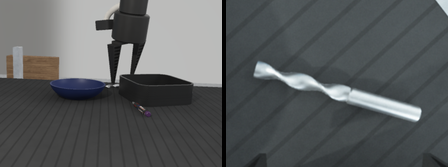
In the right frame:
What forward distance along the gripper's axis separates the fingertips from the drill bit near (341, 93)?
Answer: It's 0.024 metres.
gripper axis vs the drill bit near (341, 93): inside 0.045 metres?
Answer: Yes
